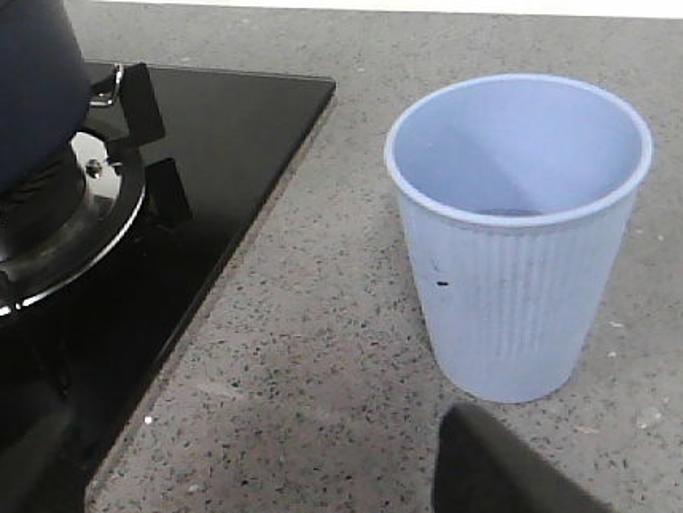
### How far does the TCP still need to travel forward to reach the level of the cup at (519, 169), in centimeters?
19.1

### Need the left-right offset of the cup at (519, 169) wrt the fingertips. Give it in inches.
right: 3.9

